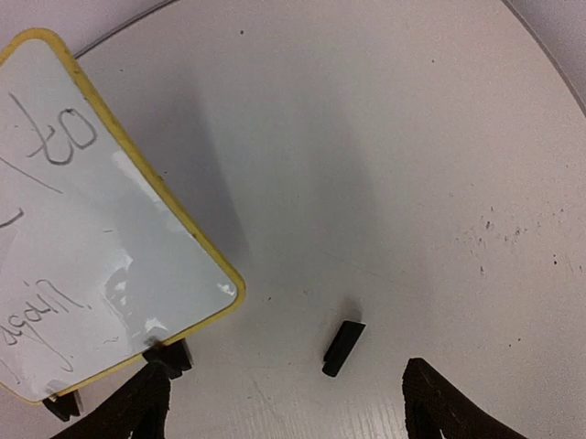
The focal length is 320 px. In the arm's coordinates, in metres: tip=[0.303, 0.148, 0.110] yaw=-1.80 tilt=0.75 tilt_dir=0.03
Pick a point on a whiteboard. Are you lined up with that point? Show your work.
Whiteboard: at (111, 272)
Going straight down, the gripper lands at: (328, 336)
Offset right in the picture ≈ -0.121 m
Offset up in the picture ≈ 0.039 m
Picture right, in the arm's axes = (cos(yaw), sin(yaw)) = (cos(-1.80), sin(-1.80)) = (-0.227, -0.974)
Picture up, in the arm's axes = (-sin(yaw), cos(yaw)) = (0.974, -0.227)
Move = offset right × picture right + offset up × picture up = -0.121 × (-0.227, -0.974) + 0.039 × (0.974, -0.227) = (0.065, 0.109) m
Goal = tip + move = (0.303, 0.148) + (0.065, 0.109) = (0.368, 0.257) m
Distance to move = √(0.065² + 0.109²) = 0.127 m
Lined up (within 0.02 m)? 0.127 ≥ 0.02, so no
